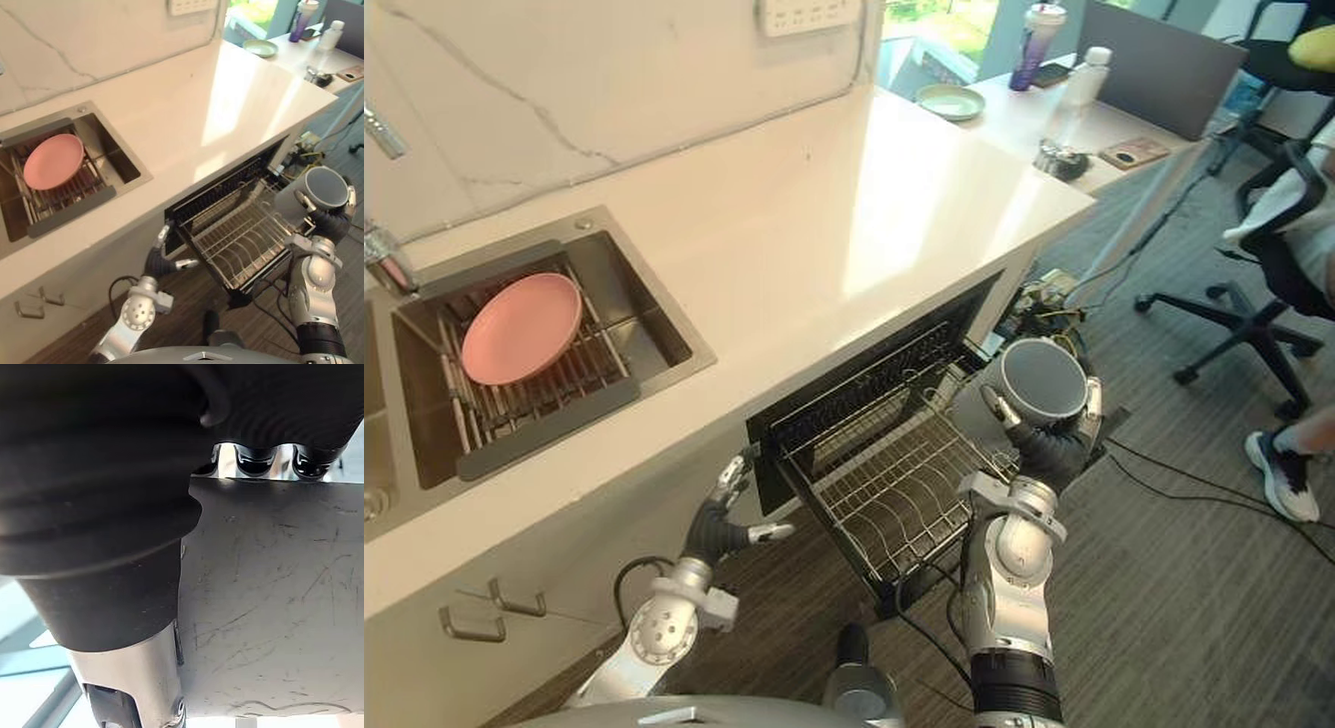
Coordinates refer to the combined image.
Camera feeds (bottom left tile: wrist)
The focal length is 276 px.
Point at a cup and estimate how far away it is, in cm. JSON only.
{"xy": [344, 603], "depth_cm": 7.6}
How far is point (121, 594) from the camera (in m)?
0.06
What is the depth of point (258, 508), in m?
0.08
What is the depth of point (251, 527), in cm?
7.7
